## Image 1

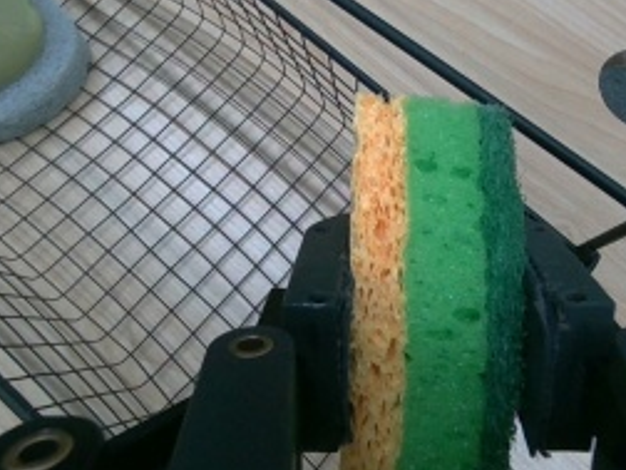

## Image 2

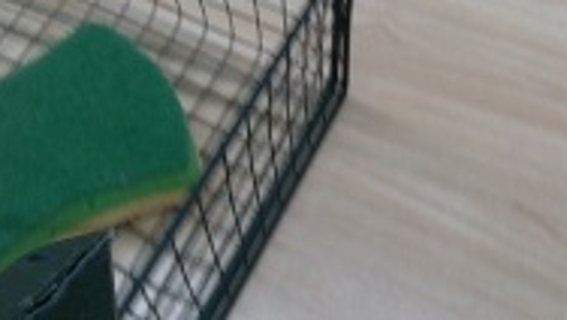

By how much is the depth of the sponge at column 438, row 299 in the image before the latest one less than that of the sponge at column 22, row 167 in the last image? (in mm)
168 millimeters

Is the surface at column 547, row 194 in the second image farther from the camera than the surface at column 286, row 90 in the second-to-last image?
no

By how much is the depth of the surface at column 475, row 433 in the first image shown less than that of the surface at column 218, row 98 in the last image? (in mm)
189 millimeters

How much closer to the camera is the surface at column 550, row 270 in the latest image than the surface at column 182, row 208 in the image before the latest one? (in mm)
37 millimeters

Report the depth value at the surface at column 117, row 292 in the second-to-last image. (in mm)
approximately 244 millimeters

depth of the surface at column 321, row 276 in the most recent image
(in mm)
approximately 221 millimeters

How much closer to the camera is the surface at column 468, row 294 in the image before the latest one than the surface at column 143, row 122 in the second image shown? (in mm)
174 millimeters

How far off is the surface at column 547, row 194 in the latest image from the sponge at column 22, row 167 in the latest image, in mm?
approximately 191 millimeters

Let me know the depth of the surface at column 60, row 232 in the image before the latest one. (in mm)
approximately 253 millimeters

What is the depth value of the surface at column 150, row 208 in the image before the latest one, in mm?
approximately 253 millimeters

